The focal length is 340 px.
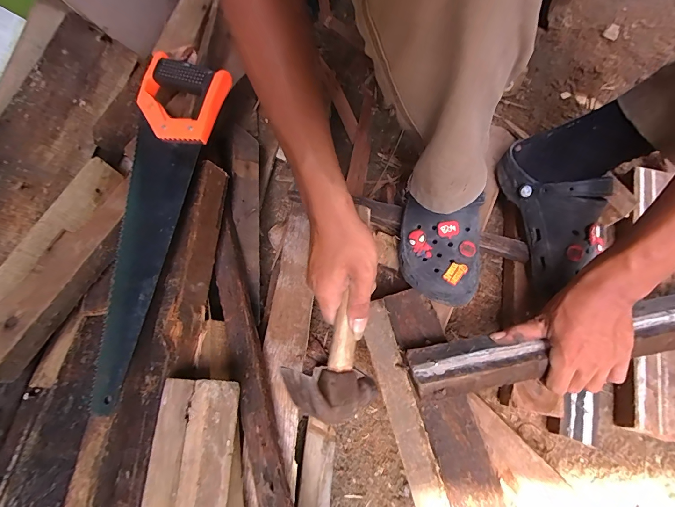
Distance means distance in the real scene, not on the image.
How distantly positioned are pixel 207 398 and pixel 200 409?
1.0 centimetres

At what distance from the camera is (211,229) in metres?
0.422

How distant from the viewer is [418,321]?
0.452 m

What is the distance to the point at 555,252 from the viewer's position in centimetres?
44.0

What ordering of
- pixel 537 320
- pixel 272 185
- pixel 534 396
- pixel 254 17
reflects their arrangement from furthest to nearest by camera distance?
pixel 272 185 → pixel 534 396 → pixel 537 320 → pixel 254 17

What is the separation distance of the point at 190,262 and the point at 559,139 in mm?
499

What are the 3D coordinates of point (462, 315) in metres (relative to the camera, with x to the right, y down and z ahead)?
(0.189, 0.094, 0.517)

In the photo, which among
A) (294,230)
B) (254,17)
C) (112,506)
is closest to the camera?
(254,17)

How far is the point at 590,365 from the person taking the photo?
1.164 ft

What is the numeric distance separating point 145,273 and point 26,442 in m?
0.201

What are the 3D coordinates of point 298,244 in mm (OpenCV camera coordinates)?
(-60, -13, 523)

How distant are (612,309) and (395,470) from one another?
1.064 feet

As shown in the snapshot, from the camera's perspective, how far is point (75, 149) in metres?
0.475

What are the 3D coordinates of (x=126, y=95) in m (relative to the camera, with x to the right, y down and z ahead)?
(-0.308, -0.231, 0.500)

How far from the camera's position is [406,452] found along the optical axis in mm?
399

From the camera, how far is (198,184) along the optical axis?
0.412 m

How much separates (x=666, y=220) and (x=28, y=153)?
0.700 meters

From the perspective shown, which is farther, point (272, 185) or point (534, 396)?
point (272, 185)

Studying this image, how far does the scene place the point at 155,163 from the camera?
1.371 feet

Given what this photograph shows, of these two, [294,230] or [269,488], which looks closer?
[269,488]

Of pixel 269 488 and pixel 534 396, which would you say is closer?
pixel 269 488

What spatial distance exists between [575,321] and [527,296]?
10.1 centimetres

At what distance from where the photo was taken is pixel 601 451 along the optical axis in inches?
17.50
